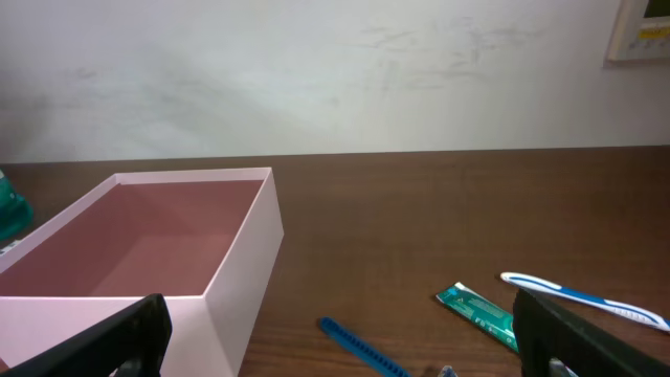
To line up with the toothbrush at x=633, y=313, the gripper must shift right.
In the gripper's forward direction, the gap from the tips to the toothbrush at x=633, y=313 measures 13.8 centimeters.
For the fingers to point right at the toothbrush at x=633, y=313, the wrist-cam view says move down.
